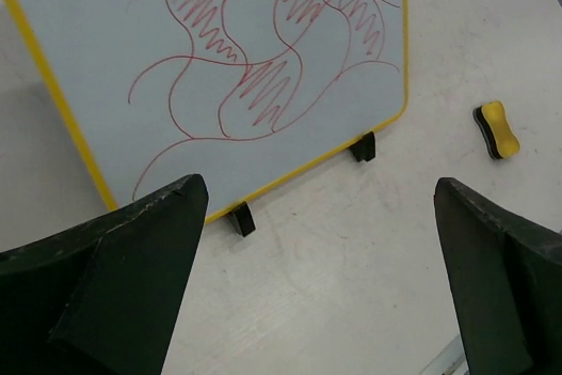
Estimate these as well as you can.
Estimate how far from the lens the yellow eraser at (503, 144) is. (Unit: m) That's 0.520 m.
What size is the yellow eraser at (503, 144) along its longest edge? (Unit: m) It measures roughly 0.072 m.
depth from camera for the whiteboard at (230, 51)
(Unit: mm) 296 mm from the camera.
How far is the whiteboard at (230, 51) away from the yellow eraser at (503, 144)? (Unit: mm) approx 369 mm
